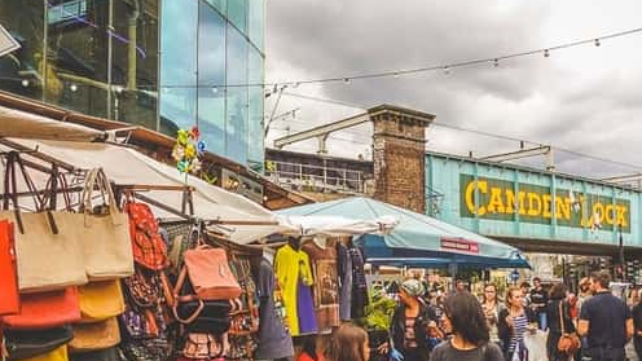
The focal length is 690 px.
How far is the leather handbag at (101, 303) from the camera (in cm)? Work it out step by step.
Endpoints: (79, 304), (123, 297)
Actual size ≈ 24.9 cm
Size in the image = √((123 − 79)² + (304 − 297)²) = 45 px
Depth = focal length × actual size / size in the image = 690 × 24.9 / 45 = 381.8 cm
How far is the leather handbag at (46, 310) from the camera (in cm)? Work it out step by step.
Endpoints: (1, 318), (79, 305)
Actual size ≈ 38.1 cm
Size in the image = √((79 − 1)² + (318 − 305)²) = 79 px
Depth = focal length × actual size / size in the image = 690 × 38.1 / 79 = 332.8 cm
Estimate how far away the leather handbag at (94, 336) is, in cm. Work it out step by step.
Endpoints: (67, 344), (121, 334)
Actual size ≈ 29.6 cm
Size in the image = √((121 − 67)² + (344 − 334)²) = 55 px
Depth = focal length × actual size / size in the image = 690 × 29.6 / 55 = 371.3 cm
